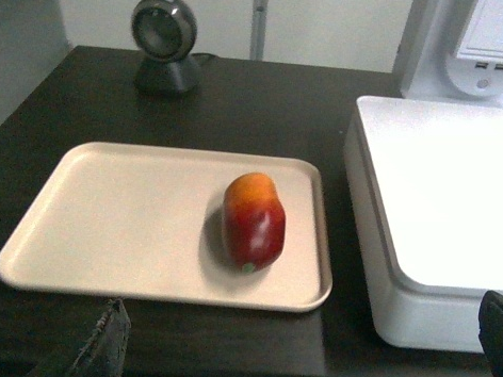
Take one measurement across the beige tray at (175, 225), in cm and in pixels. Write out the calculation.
True size ≈ 29.8 cm
Opposite edges: (25, 212), (326, 238)
Size in the image = √((326 - 25)² + (238 - 212)²) = 302 px
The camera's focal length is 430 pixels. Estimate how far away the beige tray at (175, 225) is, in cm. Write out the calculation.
Depth = focal length · true size / size in the image = 430 · 29.8 / 302 = 42.4 cm
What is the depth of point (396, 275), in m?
0.307
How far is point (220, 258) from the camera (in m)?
0.410
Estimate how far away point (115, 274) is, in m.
0.387
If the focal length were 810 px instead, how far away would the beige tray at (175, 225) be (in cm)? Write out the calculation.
Depth = focal length · true size / size in the image = 810 · 29.8 / 302 = 79.9 cm
